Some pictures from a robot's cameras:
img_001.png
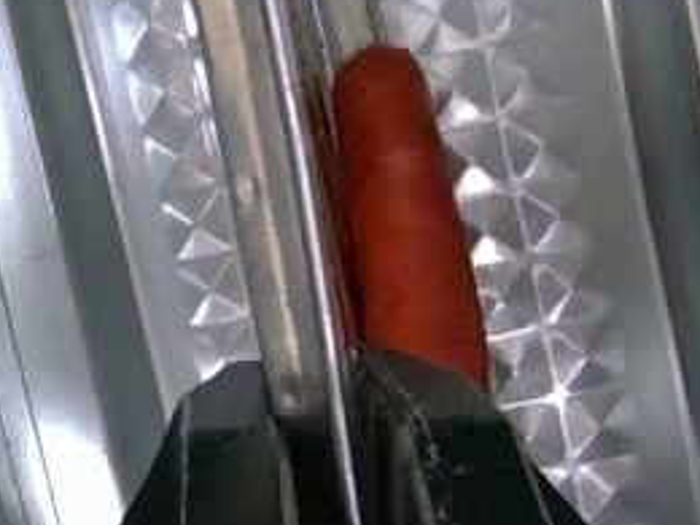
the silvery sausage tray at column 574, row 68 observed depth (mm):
218
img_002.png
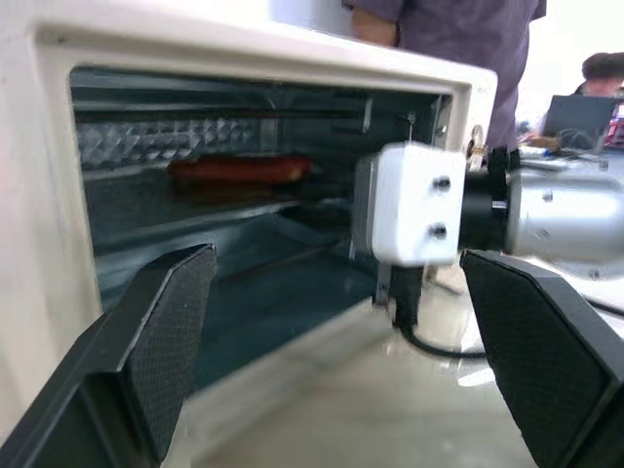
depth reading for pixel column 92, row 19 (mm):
102
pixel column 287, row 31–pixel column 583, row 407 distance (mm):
145
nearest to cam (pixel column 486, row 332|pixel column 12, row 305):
pixel column 486, row 332
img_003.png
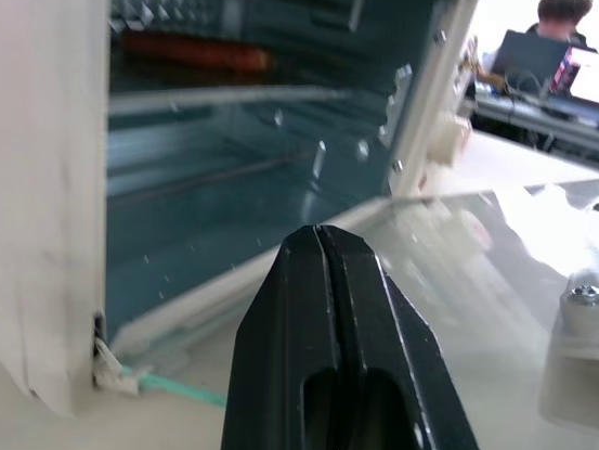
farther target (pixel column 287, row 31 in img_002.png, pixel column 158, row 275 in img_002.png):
pixel column 287, row 31 in img_002.png
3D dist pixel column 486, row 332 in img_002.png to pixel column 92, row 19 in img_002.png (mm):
130
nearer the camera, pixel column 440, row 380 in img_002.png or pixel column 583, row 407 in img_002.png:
pixel column 583, row 407 in img_002.png
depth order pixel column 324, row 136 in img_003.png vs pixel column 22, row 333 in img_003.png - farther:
pixel column 324, row 136 in img_003.png
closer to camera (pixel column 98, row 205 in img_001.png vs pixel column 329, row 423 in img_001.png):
pixel column 329, row 423 in img_001.png
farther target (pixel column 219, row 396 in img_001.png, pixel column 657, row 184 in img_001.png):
pixel column 657, row 184 in img_001.png
